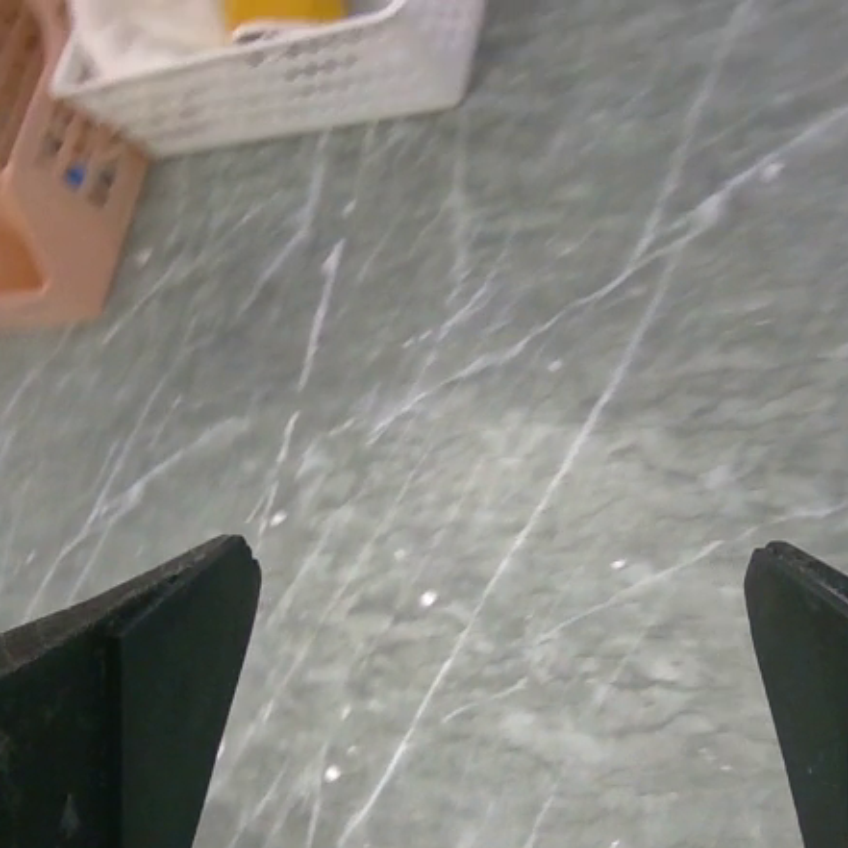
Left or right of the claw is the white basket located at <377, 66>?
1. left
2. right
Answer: 1
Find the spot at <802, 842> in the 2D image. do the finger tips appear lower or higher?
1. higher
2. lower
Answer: 1
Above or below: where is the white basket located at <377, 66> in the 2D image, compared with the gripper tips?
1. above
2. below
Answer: 1
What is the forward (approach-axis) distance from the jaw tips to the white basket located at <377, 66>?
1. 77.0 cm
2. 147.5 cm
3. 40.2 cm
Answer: 3
